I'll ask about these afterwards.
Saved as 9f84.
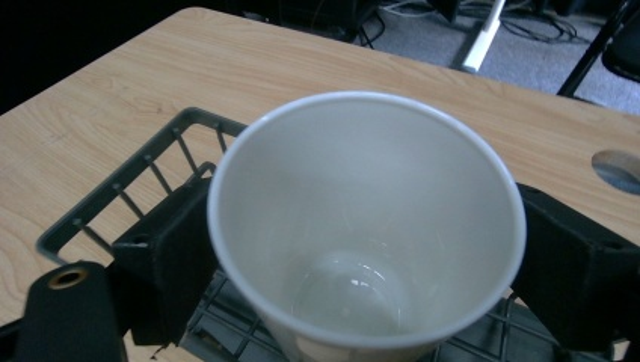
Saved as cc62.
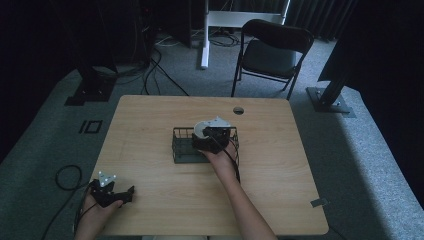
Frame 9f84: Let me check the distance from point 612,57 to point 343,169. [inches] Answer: 35.5 inches
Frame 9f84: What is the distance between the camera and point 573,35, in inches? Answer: 61.3 inches
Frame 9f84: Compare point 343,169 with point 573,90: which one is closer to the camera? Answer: point 343,169
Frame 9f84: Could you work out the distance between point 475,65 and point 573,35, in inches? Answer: 24.7 inches
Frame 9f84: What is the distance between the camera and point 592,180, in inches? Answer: 10.4 inches
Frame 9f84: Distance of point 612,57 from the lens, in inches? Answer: 27.7 inches
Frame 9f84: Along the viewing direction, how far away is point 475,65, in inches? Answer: 53.7 inches
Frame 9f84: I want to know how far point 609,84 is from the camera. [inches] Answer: 52.8 inches
